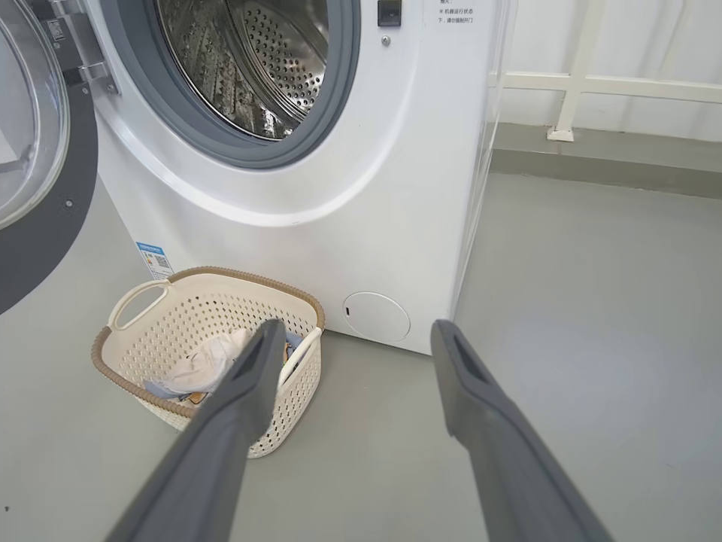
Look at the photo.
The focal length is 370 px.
Measured from the camera, the surface at x=304, y=74 is 0.686 m away.
The surface at x=530, y=296 is at a depth of 0.691 m.
The surface at x=336, y=184 sits 0.451 m from the camera.
The depth gap between the surface at x=608, y=512 and the farther surface at x=719, y=349 is 0.164 m.
